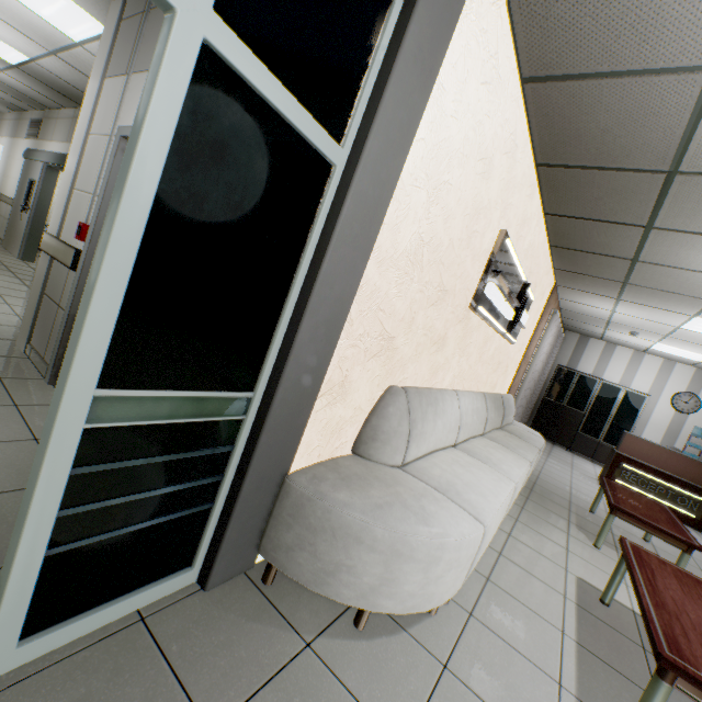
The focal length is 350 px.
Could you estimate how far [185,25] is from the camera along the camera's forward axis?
2.91 ft

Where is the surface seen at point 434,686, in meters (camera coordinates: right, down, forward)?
(0.38, 1.53, 1.60)

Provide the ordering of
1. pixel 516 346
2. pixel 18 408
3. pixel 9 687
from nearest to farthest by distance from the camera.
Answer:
pixel 9 687, pixel 18 408, pixel 516 346

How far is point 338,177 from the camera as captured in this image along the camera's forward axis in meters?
1.47

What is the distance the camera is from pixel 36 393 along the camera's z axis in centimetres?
274

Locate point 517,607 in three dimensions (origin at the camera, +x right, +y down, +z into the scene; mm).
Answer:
(1121, 1727, 2367)

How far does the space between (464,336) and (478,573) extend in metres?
1.96

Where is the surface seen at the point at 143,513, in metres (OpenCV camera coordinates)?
(-0.79, 0.62, 1.34)

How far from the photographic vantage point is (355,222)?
1536mm

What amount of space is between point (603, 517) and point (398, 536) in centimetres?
511

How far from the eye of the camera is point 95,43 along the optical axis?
158 inches

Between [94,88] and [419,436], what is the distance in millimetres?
4090

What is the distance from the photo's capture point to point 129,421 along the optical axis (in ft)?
3.80

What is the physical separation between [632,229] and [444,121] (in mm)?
3029

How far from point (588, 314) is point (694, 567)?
195 inches

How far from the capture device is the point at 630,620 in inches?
107

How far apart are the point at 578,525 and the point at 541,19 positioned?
498 centimetres

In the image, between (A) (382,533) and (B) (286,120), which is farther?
(A) (382,533)

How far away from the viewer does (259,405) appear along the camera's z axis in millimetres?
1580

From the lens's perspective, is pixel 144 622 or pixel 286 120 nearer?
pixel 286 120

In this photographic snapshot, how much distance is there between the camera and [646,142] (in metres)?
2.45

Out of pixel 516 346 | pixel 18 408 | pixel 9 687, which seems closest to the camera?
pixel 9 687

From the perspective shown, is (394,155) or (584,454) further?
(584,454)
